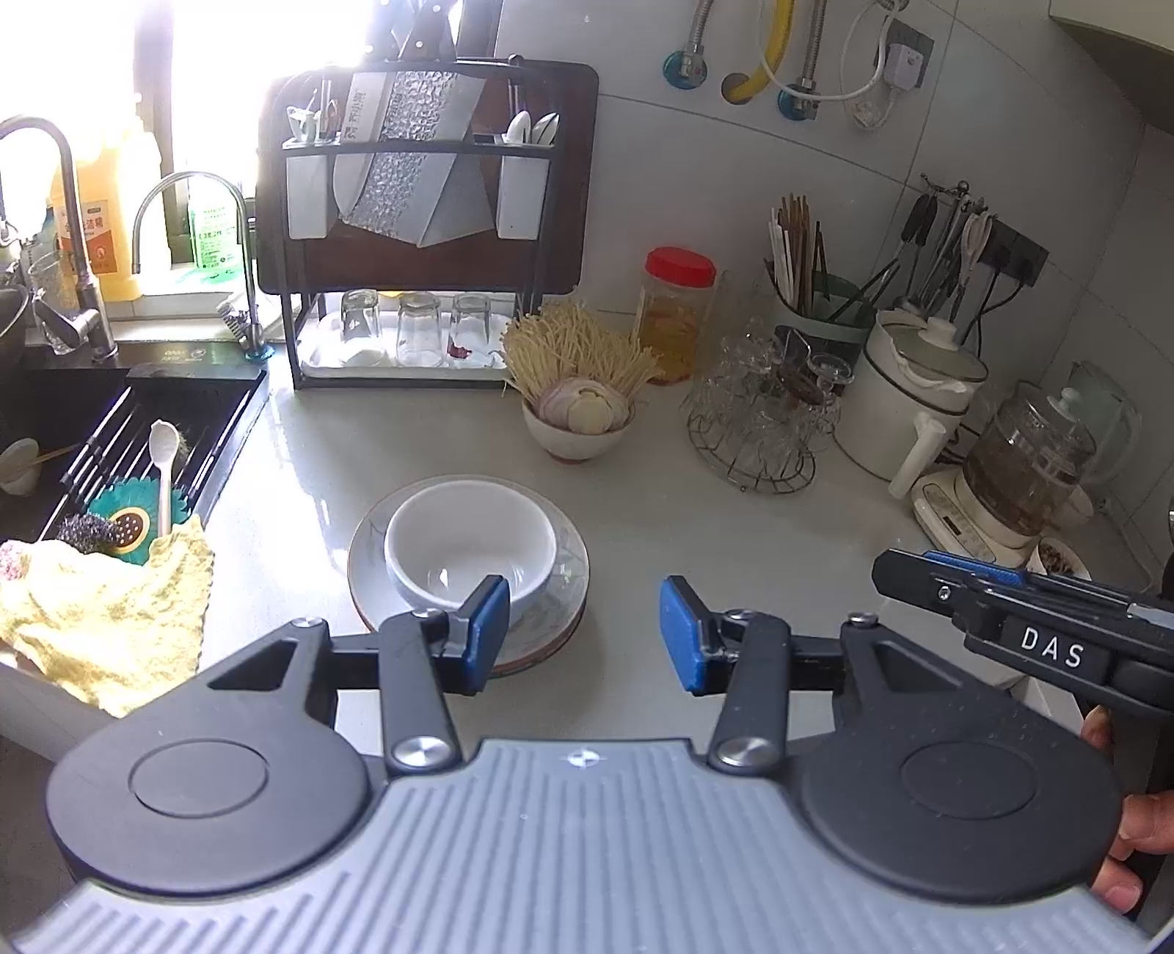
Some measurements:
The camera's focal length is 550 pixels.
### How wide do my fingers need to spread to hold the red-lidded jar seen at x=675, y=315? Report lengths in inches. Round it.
Approx. 4 in

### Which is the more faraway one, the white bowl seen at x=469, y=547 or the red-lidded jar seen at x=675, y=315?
The red-lidded jar

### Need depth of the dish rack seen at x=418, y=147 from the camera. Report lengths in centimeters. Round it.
Approx. 45 cm

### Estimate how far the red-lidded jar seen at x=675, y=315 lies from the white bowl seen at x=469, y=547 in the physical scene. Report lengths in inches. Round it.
Approx. 16 in

